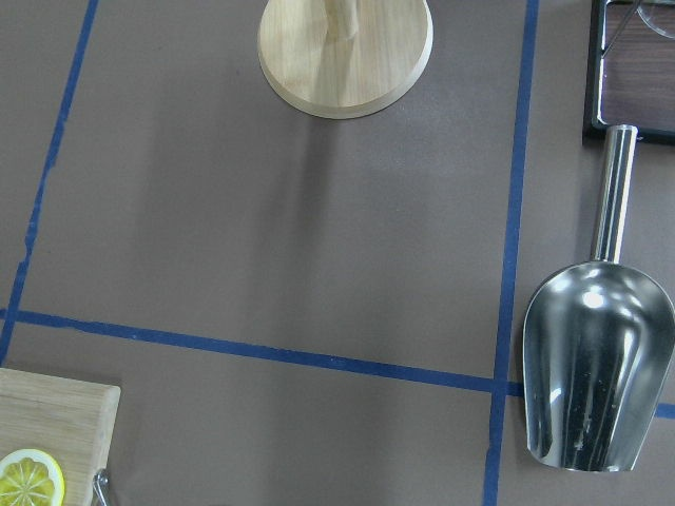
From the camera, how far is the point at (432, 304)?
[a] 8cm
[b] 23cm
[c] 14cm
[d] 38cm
d
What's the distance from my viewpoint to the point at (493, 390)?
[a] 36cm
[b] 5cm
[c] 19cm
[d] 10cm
a
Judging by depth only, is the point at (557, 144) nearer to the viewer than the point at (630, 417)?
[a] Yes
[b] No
b
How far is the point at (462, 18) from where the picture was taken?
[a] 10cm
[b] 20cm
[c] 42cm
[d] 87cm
c
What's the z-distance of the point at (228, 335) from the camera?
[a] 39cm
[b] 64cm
a
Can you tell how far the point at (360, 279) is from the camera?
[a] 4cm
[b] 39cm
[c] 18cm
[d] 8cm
b
